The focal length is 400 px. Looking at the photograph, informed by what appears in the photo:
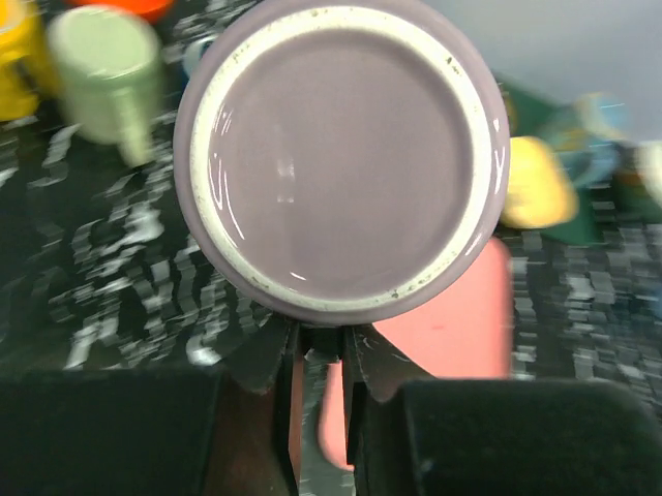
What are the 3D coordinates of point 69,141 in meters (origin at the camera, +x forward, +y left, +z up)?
(0.381, 0.251, 0.106)

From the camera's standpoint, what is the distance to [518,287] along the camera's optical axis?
0.546 meters

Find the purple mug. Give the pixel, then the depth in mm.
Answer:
[341,155], 91 mm

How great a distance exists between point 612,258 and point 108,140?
736mm

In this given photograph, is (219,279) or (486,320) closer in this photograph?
(219,279)

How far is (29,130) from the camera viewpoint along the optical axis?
0.370 metres

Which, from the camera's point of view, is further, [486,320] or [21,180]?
[486,320]

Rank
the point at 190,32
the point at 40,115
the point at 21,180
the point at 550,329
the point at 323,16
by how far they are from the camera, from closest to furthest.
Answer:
the point at 323,16
the point at 21,180
the point at 40,115
the point at 190,32
the point at 550,329

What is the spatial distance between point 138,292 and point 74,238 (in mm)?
73

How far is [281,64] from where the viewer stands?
0.087 meters

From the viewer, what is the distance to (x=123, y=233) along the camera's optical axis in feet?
1.224

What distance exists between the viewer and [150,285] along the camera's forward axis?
367 mm

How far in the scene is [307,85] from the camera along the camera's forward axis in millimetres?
88

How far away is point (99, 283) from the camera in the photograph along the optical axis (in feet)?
1.154

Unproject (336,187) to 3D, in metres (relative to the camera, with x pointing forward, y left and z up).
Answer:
(0.092, -0.001, 0.015)

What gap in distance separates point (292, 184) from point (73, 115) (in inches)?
15.05

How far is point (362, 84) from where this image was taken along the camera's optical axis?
0.288 ft

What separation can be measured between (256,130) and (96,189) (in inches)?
13.90
